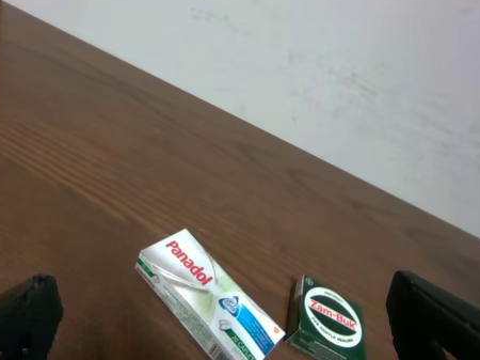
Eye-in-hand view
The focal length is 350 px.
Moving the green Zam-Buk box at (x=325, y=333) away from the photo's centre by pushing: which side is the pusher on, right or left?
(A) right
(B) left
B
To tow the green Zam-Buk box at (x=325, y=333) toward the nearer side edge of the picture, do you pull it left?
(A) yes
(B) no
B
